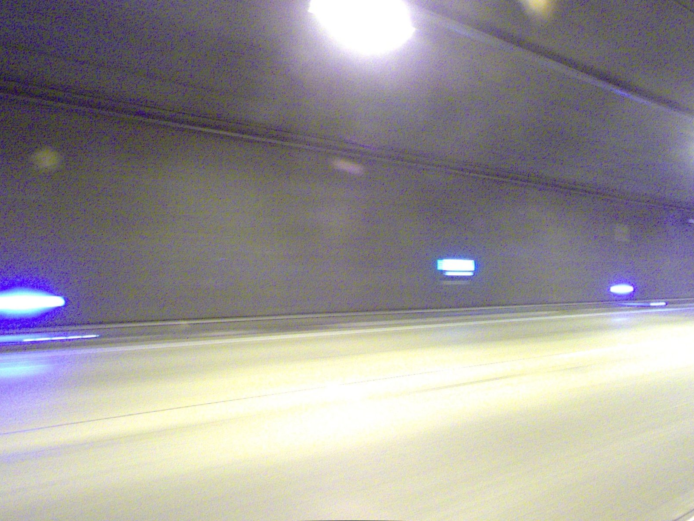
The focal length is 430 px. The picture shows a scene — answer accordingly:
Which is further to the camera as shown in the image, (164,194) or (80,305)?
(164,194)

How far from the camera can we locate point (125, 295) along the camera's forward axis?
8.71 meters

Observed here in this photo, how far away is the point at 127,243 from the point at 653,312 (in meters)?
15.1

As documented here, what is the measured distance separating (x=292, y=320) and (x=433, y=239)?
5266mm

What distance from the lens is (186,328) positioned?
8.63 metres

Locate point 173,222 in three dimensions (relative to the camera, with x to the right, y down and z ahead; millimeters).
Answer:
(-3707, -772, 9226)

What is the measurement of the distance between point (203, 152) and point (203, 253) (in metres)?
2.17

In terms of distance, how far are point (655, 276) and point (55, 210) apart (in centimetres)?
2241

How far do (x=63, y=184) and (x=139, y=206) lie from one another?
134 cm

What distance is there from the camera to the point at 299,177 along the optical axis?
1072cm

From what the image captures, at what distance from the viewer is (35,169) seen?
316 inches

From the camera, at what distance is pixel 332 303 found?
36.2 ft

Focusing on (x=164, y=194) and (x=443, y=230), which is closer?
(x=164, y=194)

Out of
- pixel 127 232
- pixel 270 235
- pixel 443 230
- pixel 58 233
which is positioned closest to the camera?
pixel 58 233

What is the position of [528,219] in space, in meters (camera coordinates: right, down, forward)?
(6.37, -1.40, 14.92)

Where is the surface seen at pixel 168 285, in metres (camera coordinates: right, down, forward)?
(-3.79, 0.51, 9.15)

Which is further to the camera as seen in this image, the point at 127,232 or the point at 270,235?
the point at 270,235

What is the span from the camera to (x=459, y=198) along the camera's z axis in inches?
527

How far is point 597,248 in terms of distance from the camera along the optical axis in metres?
16.9

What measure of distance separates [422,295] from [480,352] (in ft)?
18.1

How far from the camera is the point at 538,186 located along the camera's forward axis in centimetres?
1528

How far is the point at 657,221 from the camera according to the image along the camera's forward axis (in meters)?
19.1

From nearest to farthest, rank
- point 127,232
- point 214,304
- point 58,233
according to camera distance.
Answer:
point 58,233 → point 127,232 → point 214,304
